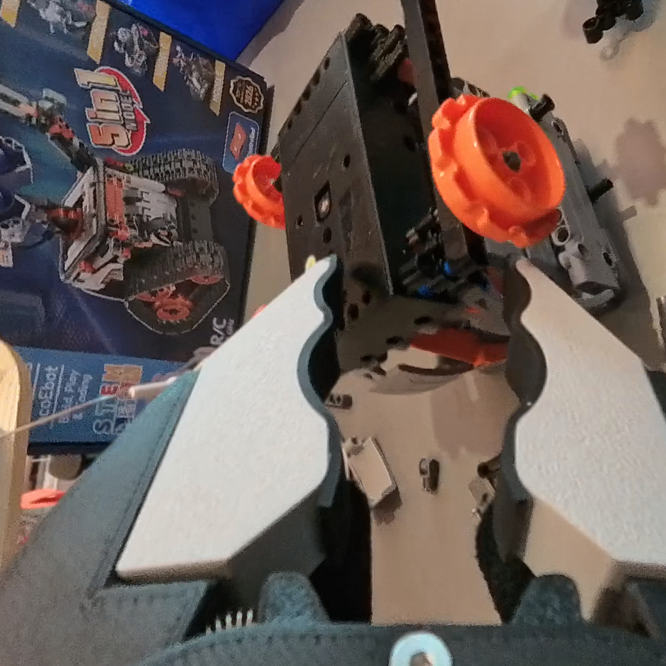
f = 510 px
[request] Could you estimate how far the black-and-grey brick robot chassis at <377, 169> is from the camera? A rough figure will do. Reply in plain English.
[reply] Around 14 centimeters.
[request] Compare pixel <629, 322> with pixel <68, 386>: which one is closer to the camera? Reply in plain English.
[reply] Pixel <629, 322> is nearer.
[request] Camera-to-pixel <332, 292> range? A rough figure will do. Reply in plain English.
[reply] Depth: 12 centimeters.
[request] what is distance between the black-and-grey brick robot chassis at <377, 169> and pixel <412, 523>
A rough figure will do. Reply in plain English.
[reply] Best guess: 19 centimeters.
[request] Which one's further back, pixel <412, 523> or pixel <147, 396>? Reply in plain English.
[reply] Pixel <147, 396> lies farther out.
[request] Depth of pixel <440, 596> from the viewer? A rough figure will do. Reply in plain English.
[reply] Approximately 24 centimeters.
